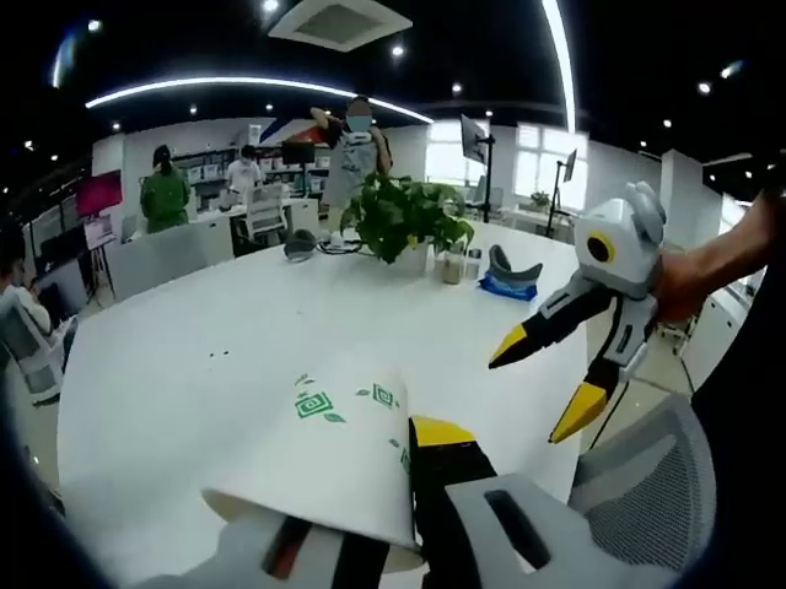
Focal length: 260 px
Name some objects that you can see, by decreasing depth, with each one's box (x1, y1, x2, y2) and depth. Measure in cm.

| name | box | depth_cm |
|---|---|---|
| green potted plant | [531, 191, 550, 209] | 345.3 |
| black monitor | [281, 141, 316, 164] | 325.5 |
| gray mesh chair | [246, 185, 286, 245] | 247.6 |
| black monitor | [461, 115, 488, 164] | 180.6 |
| gray curved object | [284, 229, 317, 261] | 89.8 |
| small glass jar | [465, 248, 481, 281] | 80.5 |
| small glass jar | [442, 243, 464, 285] | 78.1 |
| blue tissue pack | [479, 271, 538, 301] | 74.6 |
| gray curved object | [489, 244, 543, 287] | 71.5 |
| green potted plant | [340, 173, 474, 270] | 67.9 |

